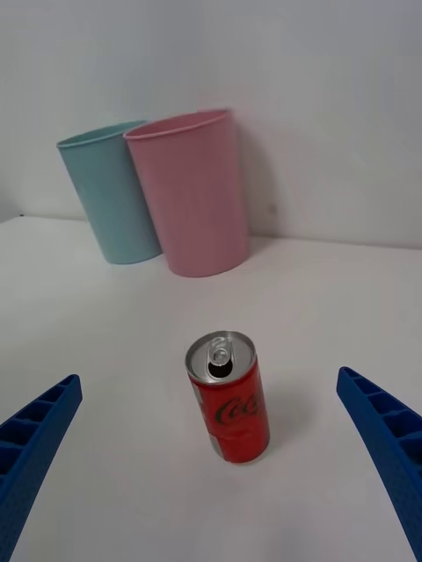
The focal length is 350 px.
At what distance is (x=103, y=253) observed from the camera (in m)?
0.666

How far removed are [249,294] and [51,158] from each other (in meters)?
0.665

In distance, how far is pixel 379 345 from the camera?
1.188 feet

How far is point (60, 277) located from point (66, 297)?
87mm

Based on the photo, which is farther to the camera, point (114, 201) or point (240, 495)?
point (114, 201)

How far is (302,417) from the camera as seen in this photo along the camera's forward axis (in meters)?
0.309

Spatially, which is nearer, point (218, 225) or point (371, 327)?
point (371, 327)

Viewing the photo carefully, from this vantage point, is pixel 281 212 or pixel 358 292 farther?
pixel 281 212

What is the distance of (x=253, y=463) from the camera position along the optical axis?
0.282 m

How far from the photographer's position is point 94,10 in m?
0.573

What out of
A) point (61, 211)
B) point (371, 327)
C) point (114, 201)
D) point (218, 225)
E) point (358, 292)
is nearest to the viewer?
point (371, 327)

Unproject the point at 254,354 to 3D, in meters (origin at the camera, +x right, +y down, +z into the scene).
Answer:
(0.033, 0.050, 0.245)

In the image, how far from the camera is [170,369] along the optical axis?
1.288 ft

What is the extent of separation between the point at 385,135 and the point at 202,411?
0.423m

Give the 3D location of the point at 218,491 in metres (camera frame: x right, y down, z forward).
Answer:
(0.009, 0.163, 0.269)

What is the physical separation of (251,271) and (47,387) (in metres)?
0.322

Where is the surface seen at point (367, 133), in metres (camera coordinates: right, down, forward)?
(0.216, -0.203, 0.460)

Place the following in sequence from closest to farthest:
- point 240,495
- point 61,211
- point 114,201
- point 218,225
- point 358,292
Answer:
1. point 240,495
2. point 358,292
3. point 218,225
4. point 114,201
5. point 61,211

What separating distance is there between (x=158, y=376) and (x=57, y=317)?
0.236 m

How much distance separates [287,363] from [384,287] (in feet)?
0.595

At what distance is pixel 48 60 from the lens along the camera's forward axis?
27.00 inches

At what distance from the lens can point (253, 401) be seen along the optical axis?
0.815 feet

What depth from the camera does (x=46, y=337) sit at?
495mm
